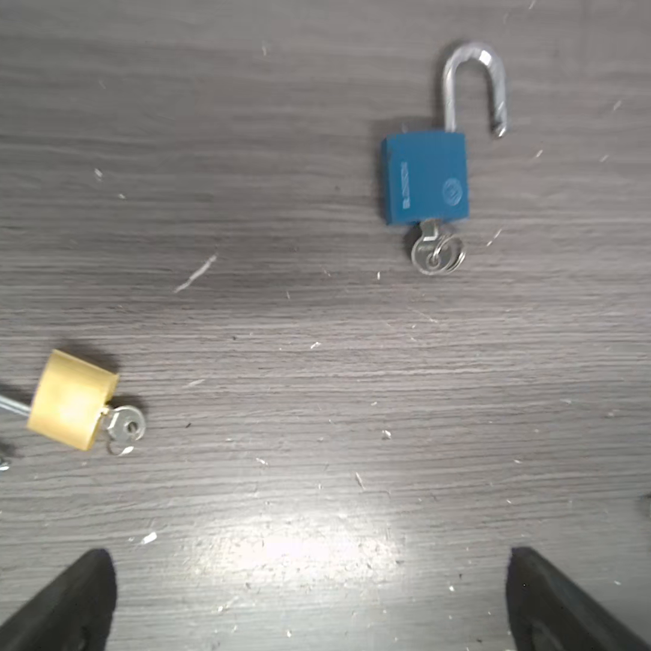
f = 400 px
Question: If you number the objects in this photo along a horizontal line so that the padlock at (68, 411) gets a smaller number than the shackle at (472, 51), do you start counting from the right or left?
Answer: left

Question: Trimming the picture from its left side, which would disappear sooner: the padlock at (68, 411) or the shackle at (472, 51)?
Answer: the padlock

